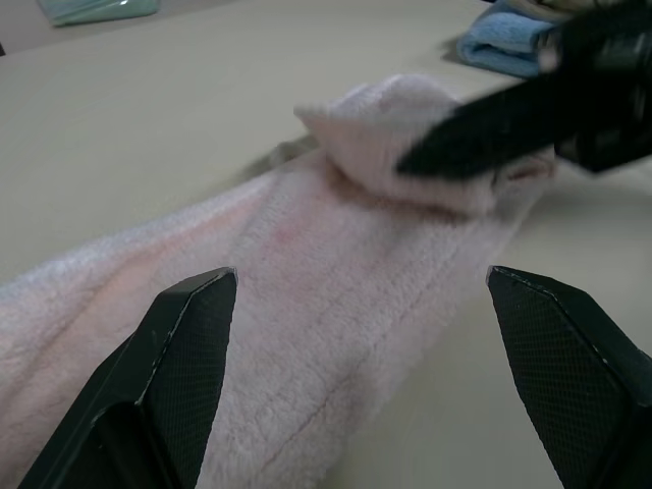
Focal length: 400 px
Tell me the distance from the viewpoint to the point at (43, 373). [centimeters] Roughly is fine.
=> 13 cm.
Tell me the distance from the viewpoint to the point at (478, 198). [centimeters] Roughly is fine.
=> 19 cm.
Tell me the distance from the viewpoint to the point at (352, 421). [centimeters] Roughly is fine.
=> 13 cm.
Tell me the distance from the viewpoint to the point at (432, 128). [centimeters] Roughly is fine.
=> 17 cm.
